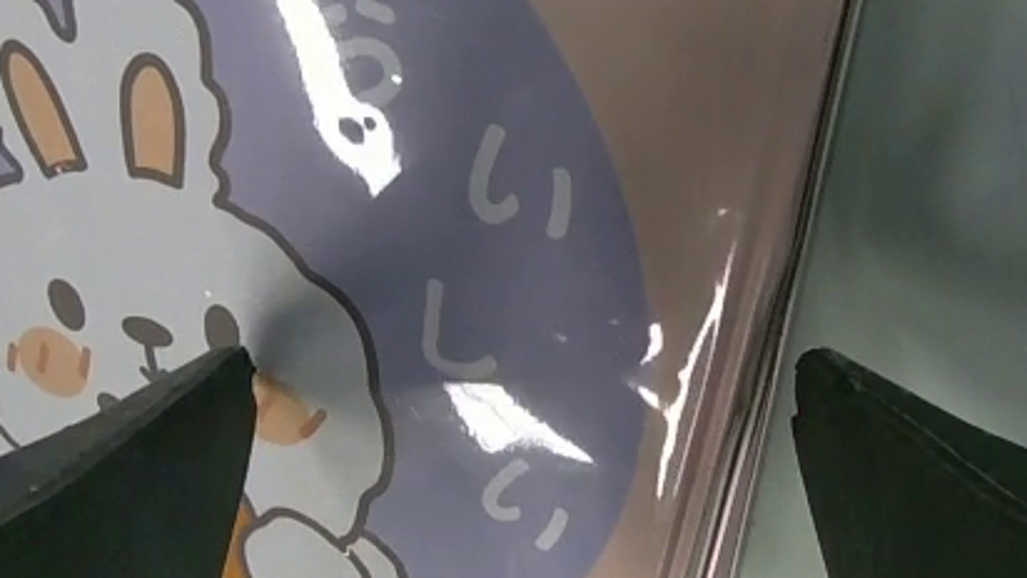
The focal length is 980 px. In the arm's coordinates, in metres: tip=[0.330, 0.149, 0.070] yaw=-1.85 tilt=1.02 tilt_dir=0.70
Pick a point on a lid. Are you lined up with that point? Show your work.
Lid: at (360, 16)
Going straight down, the gripper lands at: (521, 363)
Error right in the picture ≈ -0.009 m
Error up in the picture ≈ 0.054 m
Picture right, in the arm's axes = (cos(yaw), sin(yaw)) = (cos(-1.85), sin(-1.85)) = (-0.276, -0.961)
Picture up, in the arm's axes = (-sin(yaw), cos(yaw)) = (0.961, -0.276)
Move = error right × picture right + error up × picture up = -0.009 × (-0.276, -0.961) + 0.054 × (0.961, -0.276) = (0.054, -0.006) m
Target = tip + move = (0.330, 0.149) + (0.054, -0.006) = (0.384, 0.143) m
Distance to move = √(0.054² + (-0.006)²) = 0.054 m
Lined up (within 0.02 m)? 0.054 ≥ 0.02, so no
